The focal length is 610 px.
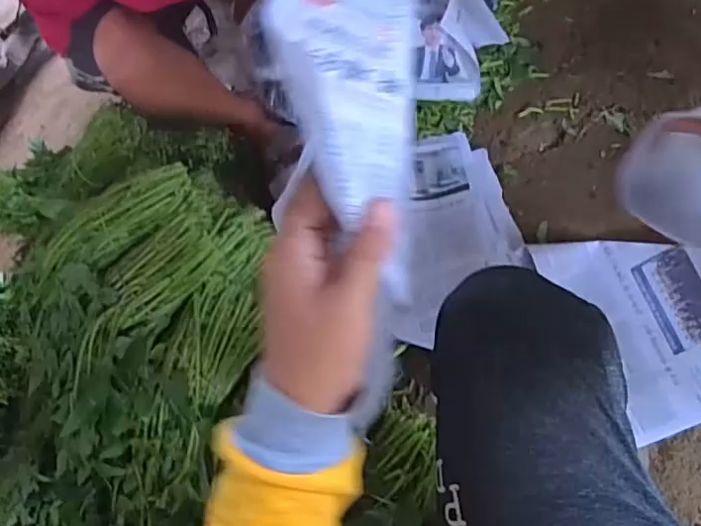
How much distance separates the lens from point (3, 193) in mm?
1005

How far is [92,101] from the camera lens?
1658 mm

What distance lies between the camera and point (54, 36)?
1.073 metres

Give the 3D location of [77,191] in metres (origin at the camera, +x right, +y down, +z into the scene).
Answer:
(-0.496, -0.123, 1.009)

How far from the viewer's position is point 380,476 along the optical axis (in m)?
0.746

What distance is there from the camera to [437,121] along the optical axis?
1.103 m

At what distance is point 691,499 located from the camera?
67.2cm

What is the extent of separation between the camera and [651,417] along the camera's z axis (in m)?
0.734

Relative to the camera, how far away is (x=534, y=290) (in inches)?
18.00

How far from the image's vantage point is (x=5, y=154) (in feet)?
5.513

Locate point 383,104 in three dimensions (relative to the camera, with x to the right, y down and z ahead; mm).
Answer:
(17, -91, 343)

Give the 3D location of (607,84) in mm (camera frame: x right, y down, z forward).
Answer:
(460, -334, 1012)
